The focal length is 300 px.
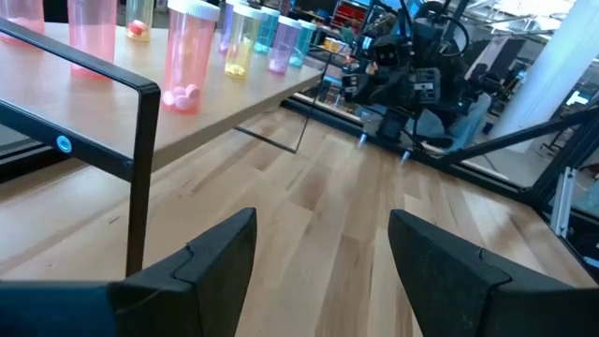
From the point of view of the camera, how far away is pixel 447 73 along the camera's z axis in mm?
558

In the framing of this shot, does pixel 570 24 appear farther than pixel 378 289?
Yes

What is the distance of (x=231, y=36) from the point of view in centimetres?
27.8

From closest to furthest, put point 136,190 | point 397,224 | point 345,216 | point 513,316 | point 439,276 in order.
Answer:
1. point 513,316
2. point 439,276
3. point 397,224
4. point 136,190
5. point 345,216

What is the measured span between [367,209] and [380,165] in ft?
0.63

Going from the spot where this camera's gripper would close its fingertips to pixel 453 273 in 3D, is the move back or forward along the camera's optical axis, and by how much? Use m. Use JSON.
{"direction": "back", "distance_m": 0.038}

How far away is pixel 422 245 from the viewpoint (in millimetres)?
85

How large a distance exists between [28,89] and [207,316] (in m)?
0.16

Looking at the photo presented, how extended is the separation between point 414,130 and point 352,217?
400 mm

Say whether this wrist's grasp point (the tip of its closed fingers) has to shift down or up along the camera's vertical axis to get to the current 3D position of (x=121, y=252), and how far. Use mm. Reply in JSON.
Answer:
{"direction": "down", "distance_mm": 52}

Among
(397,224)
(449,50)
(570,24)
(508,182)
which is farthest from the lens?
(570,24)

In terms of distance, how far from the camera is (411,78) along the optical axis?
1.854 feet

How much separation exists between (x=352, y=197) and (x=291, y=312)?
236 mm

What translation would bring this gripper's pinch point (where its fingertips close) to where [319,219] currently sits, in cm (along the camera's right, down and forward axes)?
(1.3, 4.4, 28.4)

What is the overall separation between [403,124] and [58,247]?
65.6cm

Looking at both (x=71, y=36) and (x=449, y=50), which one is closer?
(x=71, y=36)

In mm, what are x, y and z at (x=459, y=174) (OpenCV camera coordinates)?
(366, 8, 700)

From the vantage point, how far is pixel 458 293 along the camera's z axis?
0.229 ft

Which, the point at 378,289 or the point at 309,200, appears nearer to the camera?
the point at 378,289

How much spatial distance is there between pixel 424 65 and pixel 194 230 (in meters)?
0.49

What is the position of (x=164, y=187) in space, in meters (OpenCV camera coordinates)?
(-0.160, 0.019, 0.353)

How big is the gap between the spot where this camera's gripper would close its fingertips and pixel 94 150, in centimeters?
10.3

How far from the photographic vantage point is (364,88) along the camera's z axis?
582mm

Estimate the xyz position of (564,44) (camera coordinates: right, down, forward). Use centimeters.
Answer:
(274.2, -131.8, 312.3)

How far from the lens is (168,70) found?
0.17 metres

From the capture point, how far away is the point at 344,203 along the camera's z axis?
17.60 inches

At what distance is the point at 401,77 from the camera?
56.9 centimetres
